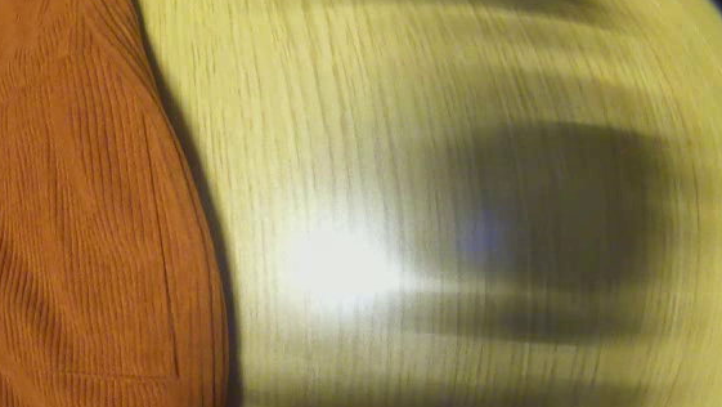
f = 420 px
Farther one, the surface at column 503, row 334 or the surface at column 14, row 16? surface at column 14, row 16
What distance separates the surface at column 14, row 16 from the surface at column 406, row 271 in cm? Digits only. 23.5
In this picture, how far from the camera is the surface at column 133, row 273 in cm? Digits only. 11.4
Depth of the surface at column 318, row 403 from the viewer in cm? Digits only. 10.9
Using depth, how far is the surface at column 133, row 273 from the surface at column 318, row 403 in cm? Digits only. 7.5
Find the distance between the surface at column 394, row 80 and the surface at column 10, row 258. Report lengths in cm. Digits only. 16.4
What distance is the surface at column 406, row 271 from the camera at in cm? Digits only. 11.0
